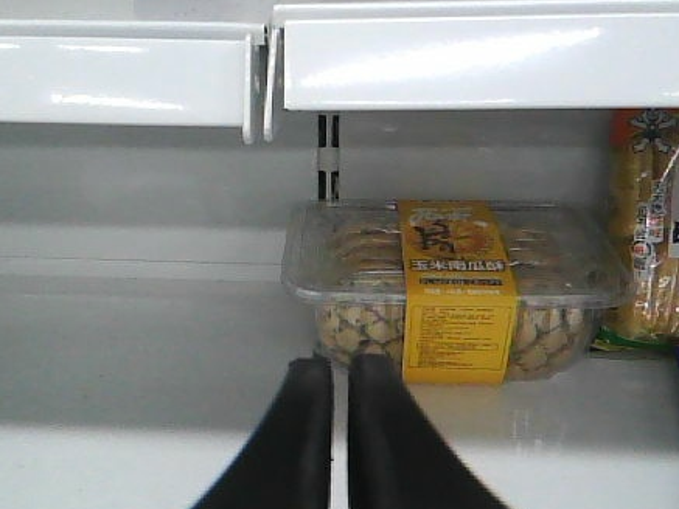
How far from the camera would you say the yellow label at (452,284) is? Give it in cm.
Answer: 52.8
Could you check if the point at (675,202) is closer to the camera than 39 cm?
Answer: no
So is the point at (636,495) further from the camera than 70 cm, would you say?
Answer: no
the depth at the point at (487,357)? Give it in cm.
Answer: 55.6
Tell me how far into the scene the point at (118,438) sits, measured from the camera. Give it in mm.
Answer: 537
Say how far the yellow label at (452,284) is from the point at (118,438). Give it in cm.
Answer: 25.3
